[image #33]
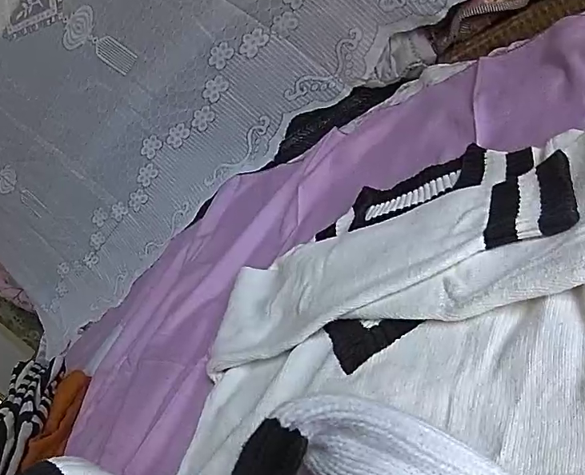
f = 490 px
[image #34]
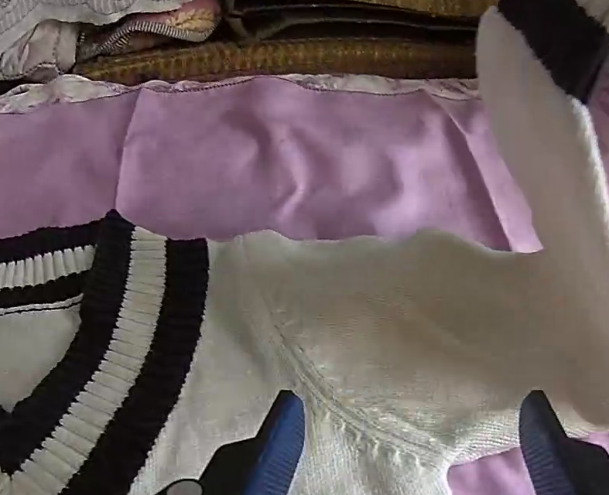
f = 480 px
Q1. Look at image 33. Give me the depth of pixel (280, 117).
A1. 79.5 cm

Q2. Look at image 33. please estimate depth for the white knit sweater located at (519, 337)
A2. 22.1 cm

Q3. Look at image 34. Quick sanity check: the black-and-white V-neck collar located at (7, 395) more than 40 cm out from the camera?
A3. no

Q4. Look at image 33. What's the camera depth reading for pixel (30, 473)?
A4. 23.5 cm

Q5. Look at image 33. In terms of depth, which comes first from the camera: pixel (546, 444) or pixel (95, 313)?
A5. pixel (546, 444)

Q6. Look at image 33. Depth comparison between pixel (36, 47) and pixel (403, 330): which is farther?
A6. pixel (36, 47)

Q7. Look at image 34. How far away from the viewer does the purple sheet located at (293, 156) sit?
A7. 32.2 cm

